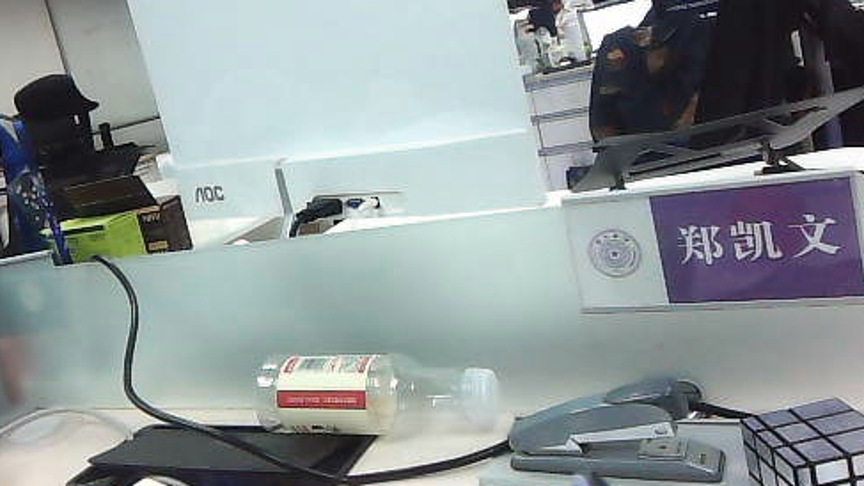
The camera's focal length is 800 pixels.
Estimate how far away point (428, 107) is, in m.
0.788
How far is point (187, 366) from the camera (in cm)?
81.6
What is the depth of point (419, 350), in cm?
68.6
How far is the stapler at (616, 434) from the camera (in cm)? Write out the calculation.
Physical span: about 5.7 cm
Edges: (615, 476), (619, 388)
Span in the image = sqrt((619 - 615)^2 + (476 - 388)^2) = 88 px
Distance from the camera = focal length * physical span / span in the image = 800 * 5.7 / 88 = 51.8 cm
